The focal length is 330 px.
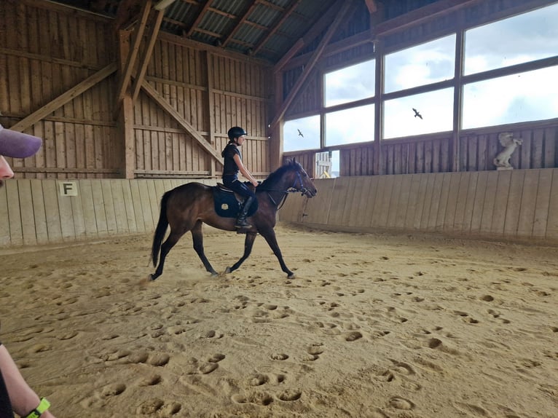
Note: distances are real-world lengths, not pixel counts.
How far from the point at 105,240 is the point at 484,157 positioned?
34.1 ft

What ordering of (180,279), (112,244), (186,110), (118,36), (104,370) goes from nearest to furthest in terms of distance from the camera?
(104,370)
(180,279)
(112,244)
(118,36)
(186,110)

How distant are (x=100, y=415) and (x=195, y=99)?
484 inches

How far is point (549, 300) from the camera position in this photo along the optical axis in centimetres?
383

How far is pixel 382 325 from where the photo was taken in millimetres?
3129

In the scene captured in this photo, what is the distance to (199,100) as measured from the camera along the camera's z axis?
1284 cm

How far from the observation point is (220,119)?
13328mm

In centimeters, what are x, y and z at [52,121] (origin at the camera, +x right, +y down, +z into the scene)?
(-683, -263, 999)

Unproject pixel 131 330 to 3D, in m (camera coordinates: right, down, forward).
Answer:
(-1.38, 1.13, 3.09)

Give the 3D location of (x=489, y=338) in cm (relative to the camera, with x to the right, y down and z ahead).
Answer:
(179, 111, 282)

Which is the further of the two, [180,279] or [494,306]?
[180,279]

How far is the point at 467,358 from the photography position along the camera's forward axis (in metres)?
2.50

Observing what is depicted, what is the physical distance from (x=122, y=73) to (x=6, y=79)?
2989 mm

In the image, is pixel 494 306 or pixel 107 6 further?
pixel 107 6

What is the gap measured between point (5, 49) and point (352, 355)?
11.9 m

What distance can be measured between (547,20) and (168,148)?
11.6 meters

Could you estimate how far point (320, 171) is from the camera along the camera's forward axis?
543 inches

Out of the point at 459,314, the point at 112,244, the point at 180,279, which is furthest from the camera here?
the point at 112,244

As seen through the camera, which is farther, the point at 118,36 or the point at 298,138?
the point at 298,138

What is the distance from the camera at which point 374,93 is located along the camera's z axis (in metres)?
11.5

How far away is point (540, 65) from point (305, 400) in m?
10.00

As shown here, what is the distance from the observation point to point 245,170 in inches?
196

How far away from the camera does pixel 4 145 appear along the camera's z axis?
3.46 feet
